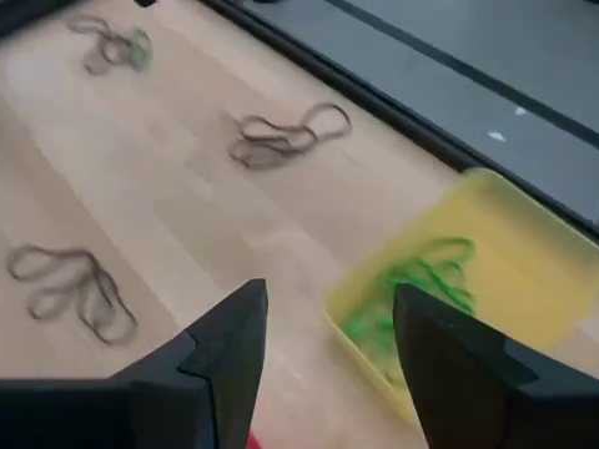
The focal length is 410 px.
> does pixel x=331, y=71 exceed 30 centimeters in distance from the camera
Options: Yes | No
Yes
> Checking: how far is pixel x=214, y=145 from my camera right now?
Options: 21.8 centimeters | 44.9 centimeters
44.9 centimeters
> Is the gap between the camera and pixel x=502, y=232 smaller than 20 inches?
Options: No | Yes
Yes
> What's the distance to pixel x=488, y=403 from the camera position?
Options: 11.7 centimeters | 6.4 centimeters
6.4 centimeters
